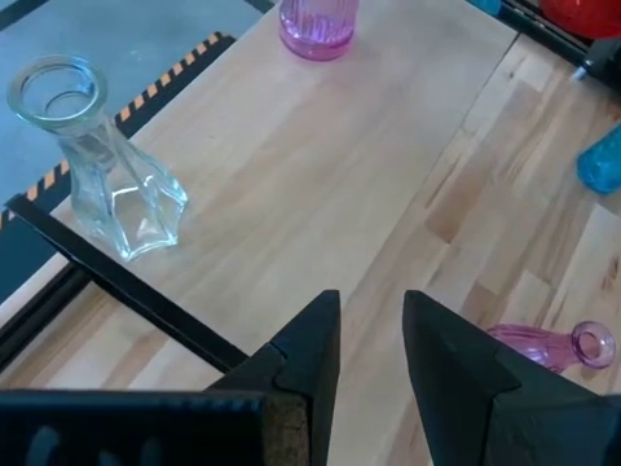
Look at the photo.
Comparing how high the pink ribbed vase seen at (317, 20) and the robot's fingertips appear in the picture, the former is higher.
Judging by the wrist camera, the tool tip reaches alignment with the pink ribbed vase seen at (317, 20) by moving up.
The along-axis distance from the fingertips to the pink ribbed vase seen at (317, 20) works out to 0.268 m.
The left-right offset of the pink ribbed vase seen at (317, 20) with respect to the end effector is 0.028 m to the left.
